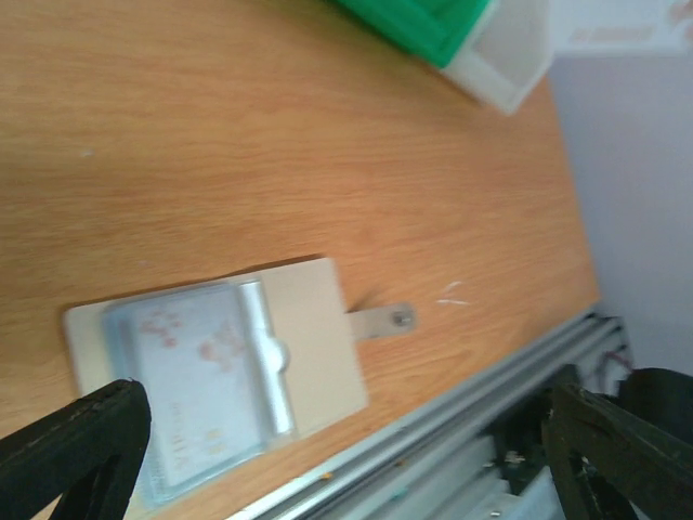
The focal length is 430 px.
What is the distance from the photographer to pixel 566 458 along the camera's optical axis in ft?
0.276

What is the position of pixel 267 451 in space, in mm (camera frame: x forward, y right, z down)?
(245, -44, 113)

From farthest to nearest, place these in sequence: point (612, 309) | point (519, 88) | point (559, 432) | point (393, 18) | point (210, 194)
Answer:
point (612, 309) > point (519, 88) > point (393, 18) > point (210, 194) > point (559, 432)

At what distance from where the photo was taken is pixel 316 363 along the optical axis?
266mm

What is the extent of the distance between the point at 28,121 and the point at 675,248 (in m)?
0.729

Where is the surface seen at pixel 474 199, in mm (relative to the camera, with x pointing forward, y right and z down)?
(443, 138, -60)

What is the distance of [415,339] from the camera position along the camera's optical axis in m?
0.345

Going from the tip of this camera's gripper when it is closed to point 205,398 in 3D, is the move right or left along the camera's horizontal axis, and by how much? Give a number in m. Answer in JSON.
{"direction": "left", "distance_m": 0.071}

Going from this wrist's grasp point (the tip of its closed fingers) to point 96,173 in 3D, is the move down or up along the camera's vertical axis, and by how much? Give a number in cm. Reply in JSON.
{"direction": "up", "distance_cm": 7.6}

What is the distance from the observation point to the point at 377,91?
369 millimetres

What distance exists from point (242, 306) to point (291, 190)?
0.091 meters

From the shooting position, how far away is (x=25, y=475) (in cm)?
6.0

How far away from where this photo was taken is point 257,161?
0.275 m

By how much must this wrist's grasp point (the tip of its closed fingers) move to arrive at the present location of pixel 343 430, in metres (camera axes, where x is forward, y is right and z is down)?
(0.188, 0.000, 0.082)

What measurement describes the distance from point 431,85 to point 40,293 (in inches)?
14.95

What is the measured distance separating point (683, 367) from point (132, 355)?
0.740 metres

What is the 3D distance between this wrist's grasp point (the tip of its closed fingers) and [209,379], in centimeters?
14.4

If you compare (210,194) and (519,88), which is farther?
(519,88)

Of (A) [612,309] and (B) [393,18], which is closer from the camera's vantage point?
(B) [393,18]

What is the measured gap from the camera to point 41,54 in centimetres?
20.5

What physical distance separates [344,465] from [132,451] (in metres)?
0.221

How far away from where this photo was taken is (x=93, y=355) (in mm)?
193

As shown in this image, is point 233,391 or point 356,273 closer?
point 233,391

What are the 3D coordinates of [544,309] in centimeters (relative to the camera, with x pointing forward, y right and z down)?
(50.4, 24.0, 6.3)

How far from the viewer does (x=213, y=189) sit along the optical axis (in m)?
0.252

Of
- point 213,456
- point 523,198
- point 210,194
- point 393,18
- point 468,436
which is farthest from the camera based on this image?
point 523,198

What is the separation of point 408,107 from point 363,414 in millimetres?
273
